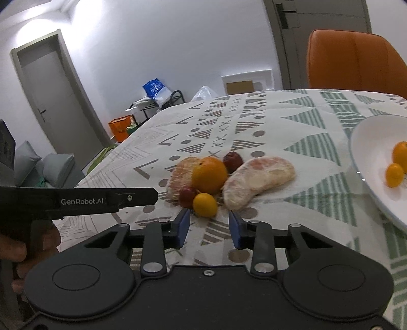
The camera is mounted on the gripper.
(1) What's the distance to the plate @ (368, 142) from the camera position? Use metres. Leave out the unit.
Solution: 0.167
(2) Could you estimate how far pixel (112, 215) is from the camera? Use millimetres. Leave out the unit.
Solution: 236
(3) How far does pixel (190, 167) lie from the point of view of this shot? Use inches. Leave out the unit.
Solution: 9.6
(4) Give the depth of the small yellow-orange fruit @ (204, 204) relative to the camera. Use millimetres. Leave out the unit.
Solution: 188
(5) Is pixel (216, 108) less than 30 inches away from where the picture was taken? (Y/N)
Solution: Y
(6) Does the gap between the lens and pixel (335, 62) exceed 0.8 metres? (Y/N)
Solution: N
